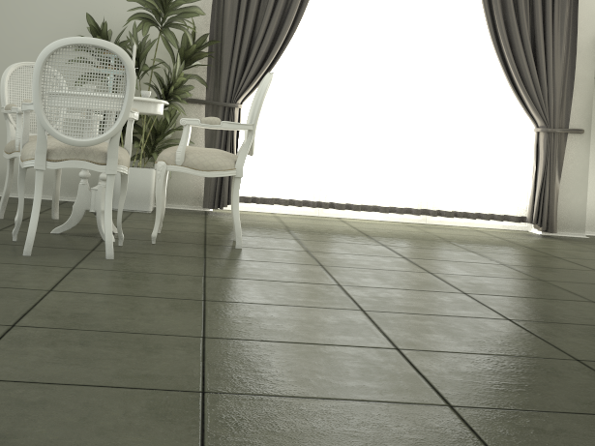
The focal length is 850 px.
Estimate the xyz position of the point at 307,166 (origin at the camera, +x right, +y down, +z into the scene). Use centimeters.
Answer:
(9, -50, 758)

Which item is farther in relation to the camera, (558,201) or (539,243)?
(558,201)

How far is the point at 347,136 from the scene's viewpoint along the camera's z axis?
750 cm

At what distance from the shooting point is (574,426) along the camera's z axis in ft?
7.04

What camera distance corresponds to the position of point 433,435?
1.98 metres

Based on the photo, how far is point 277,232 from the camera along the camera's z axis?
6.13 meters

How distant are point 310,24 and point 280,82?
0.58 meters

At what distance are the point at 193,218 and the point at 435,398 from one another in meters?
4.62

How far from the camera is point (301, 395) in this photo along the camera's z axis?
7.21 feet

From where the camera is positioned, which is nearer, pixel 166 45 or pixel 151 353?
pixel 151 353

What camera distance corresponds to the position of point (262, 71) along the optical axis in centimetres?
715

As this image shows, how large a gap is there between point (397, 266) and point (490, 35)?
341 cm

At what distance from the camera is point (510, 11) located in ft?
24.2

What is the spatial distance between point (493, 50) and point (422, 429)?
615cm

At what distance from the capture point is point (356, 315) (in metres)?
3.29

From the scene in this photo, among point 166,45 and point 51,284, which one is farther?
point 166,45

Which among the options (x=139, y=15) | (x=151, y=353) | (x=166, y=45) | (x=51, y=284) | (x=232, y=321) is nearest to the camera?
(x=151, y=353)

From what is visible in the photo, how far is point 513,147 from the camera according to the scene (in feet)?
25.4

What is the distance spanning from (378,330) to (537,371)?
0.60m

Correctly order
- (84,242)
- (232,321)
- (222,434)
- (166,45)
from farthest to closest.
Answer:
1. (166,45)
2. (84,242)
3. (232,321)
4. (222,434)

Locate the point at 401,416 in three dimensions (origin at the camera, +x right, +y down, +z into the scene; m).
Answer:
(0.24, 0.45, 2.10)

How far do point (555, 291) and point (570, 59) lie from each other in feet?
12.6

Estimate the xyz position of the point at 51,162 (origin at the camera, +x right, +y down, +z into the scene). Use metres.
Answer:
(-1.19, -0.29, 4.10)
